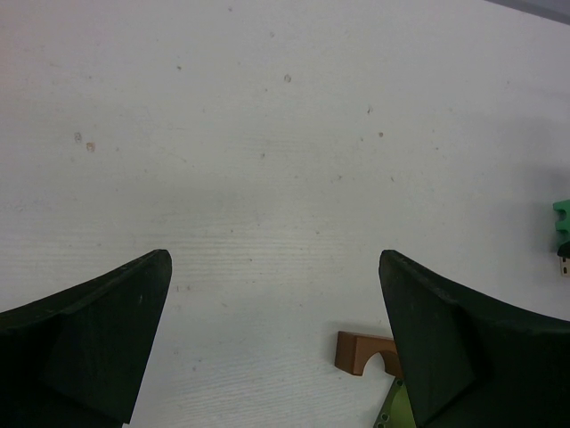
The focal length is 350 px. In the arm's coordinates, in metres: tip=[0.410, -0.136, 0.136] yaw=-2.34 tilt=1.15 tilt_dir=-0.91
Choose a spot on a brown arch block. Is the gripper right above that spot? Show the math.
Brown arch block: pixel (354, 348)
Where the gripper would land: (224, 293)
Gap right in the picture ≈ 0.100 m
Gap up in the picture ≈ -0.041 m
Picture right, in the arm's axes = (cos(yaw), sin(yaw)) = (cos(-2.34), sin(-2.34)) = (-0.696, -0.718)
Picture up, in the arm's axes = (-sin(yaw), cos(yaw)) = (0.718, -0.696)
Move = gap right × picture right + gap up × picture up = 0.100 × (-0.696, -0.718) + (-0.041) × (0.718, -0.696) = (-0.099, -0.043) m
Target = tip + move = (0.410, -0.136) + (-0.099, -0.043) = (0.311, -0.179) m
Length of the move = √((-0.099)² + (-0.043)²) = 0.108 m
Lined up (within 0.02 m)? 0.108 ≥ 0.02, so no
